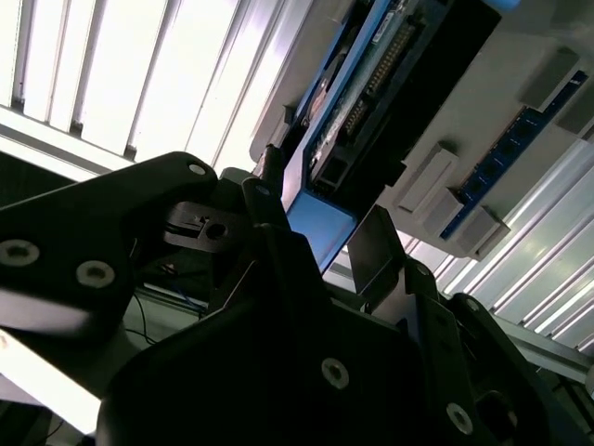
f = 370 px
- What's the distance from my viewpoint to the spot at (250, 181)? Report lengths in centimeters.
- ~11.5cm
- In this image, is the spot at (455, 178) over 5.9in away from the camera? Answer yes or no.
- Yes
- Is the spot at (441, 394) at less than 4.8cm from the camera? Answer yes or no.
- No
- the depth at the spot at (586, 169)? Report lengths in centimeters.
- ~28.0cm
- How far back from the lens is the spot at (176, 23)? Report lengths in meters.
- ~0.230m
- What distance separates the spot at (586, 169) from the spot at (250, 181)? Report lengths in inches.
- ~11.5in
